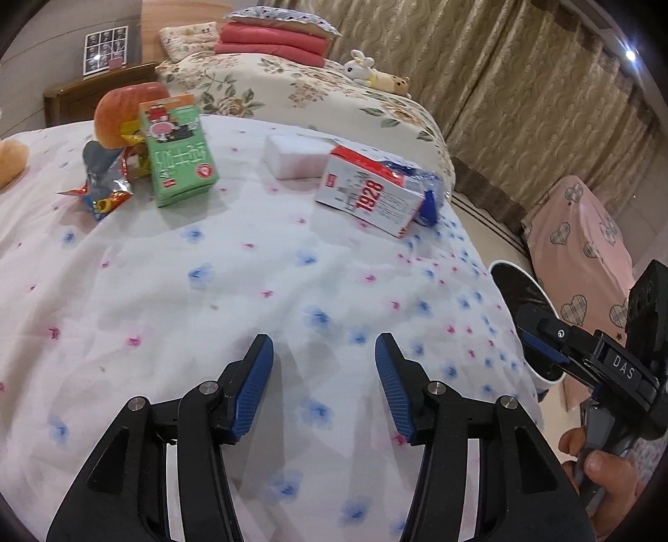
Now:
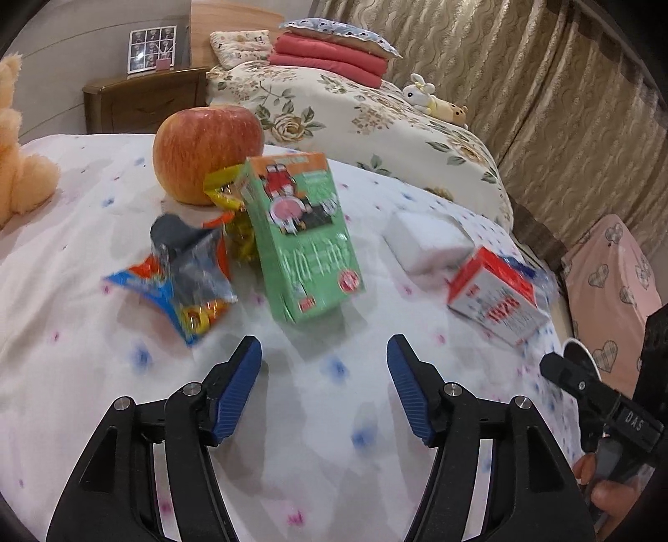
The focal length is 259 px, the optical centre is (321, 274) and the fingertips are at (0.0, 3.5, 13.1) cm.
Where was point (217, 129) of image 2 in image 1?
[132, 96]
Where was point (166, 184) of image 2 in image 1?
[102, 140]
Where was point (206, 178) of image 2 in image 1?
[122, 126]
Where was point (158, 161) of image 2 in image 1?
[96, 126]
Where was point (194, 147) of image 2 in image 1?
[118, 111]
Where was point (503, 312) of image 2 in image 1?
[371, 199]
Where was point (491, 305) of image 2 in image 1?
[356, 194]
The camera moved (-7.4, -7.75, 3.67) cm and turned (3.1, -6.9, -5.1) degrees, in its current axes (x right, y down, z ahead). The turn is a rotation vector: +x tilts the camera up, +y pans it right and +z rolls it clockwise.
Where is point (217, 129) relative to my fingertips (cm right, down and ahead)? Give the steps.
Same point in image 1: (132, 96)
Lens distortion: too large to triangulate
Estimated depth ≈ 13.9 cm
Right of the camera ≈ -6.8 cm
Down from the camera ≈ -9.4 cm
Offset = (right, down, depth) - fingertips = (-6.8, -9.4, 13.9) - (0.0, 3.5, 13.1) = (-6.8, -12.9, 0.8) cm
Between the fingers? no
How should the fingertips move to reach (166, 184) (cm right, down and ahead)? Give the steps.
Same point in image 1: (102, 140)
Lens distortion: too large to triangulate
Estimated depth ≈ 15.9 cm
Right of the camera ≈ -11.6 cm
Down from the camera ≈ -6.7 cm
Offset = (right, down, depth) - fingertips = (-11.6, -6.7, 15.9) - (0.0, 3.5, 13.1) = (-11.6, -10.2, 2.8) cm
Between the fingers? no
